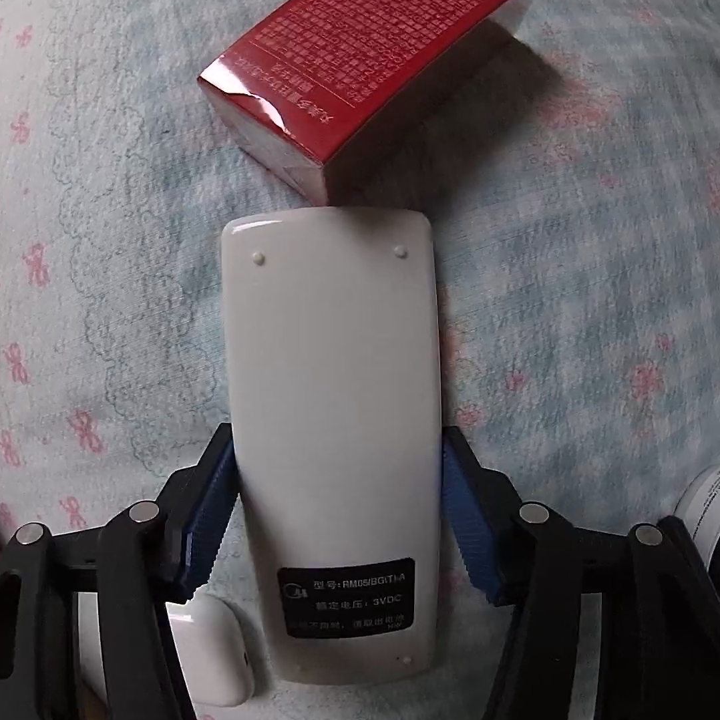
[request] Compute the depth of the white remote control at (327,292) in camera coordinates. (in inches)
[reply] 4 inches
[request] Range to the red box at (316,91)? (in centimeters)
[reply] 8 centimeters
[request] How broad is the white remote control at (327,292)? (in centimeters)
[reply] 6 centimeters
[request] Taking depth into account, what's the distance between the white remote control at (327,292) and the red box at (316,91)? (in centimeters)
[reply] 5 centimeters
